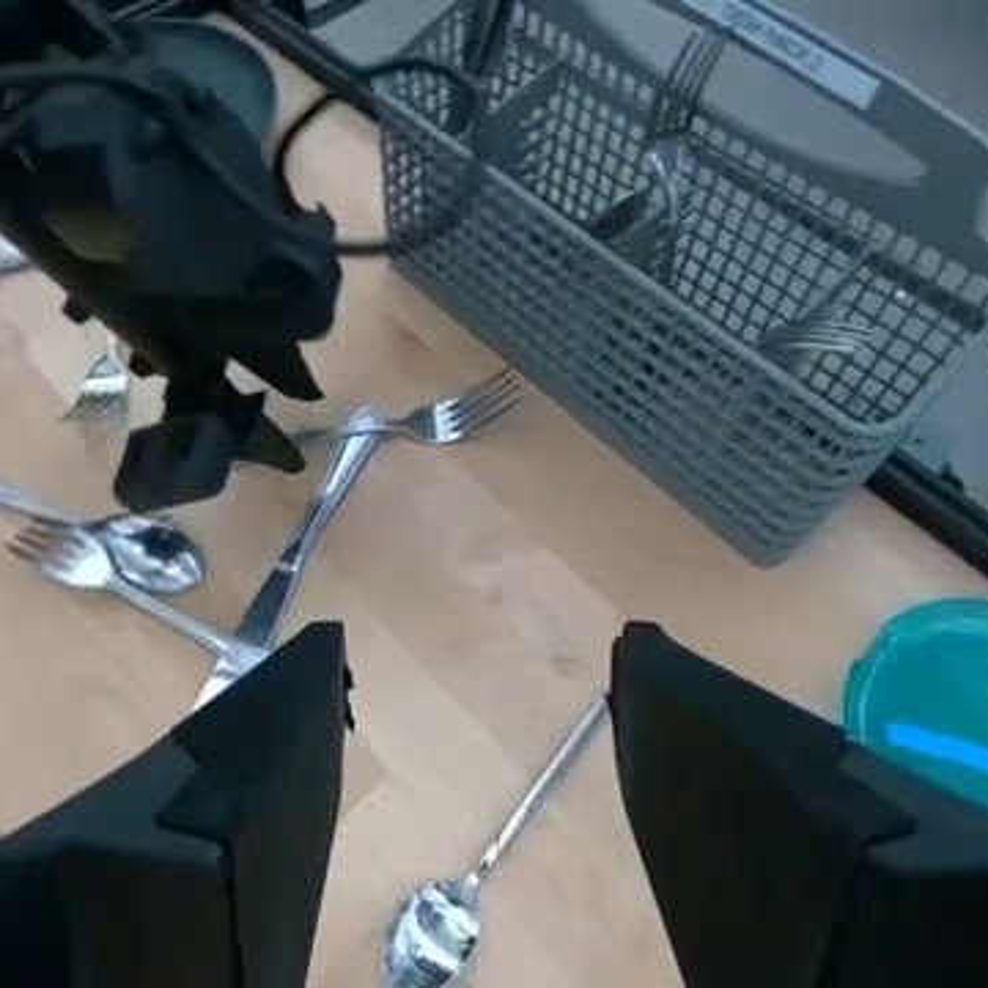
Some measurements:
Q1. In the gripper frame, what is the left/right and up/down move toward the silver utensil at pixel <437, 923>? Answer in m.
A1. Right 0.006 meters and down 0.240 meters.

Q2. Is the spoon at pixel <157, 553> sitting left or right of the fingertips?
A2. Left.

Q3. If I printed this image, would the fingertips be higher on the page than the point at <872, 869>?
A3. Yes.

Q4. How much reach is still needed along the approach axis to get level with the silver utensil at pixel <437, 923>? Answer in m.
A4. 0.186 meters.

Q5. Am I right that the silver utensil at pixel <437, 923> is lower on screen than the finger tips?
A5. Yes.

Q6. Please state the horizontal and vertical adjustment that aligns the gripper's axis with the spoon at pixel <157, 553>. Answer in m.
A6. Left 0.138 meters and down 0.138 meters.

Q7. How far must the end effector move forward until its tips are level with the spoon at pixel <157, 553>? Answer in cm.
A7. 33.5 centimeters.

